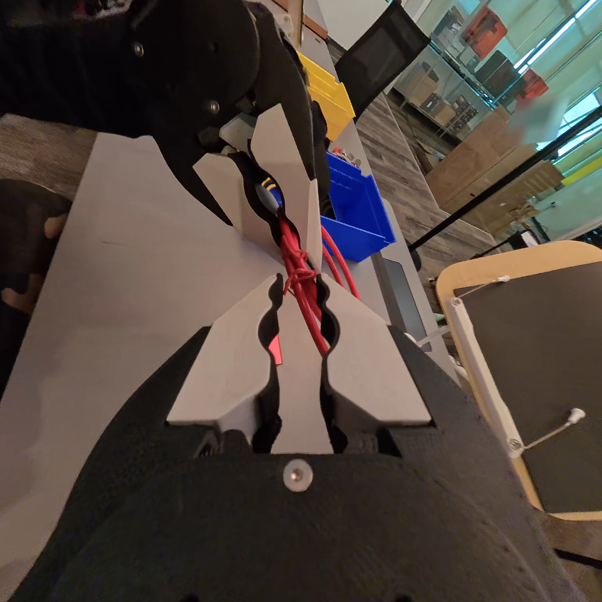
(1) Which is the far one, the grey table at pixel [130, 260] or pixel [592, 17]? Tell me briefly.
Solution: Pixel [592, 17] is deeper.
(2) Which is further off, pixel [187, 155] or pixel [517, 255]? Tell me briefly.
Solution: Looks like pixel [517, 255].
(3) Compute the depth of pixel [428, 254] in camera coordinates. Measure in meters. Tell me briefly.
Solution: Roughly 2.44 m from the viewpoint.
(4) i need the depth for pixel [382, 8]
Measure in meters. Tell me briefly.
Solution: Roughly 3.75 m.
(5) Is pixel [116, 236] nearer to the point the photo was taken from than pixel [478, 12]? True or false?
Solution: True.
(6) How far is pixel [382, 8] to the grey table at pixel [130, 260]? Measure in meters. Tell me briefly.
Solution: roughly 5.65 m
(7) If I drew a straight line from pixel [428, 254] to pixel [592, 17], how long would it be? Measure in meters. Tell me briefly.
Solution: 4.94 m
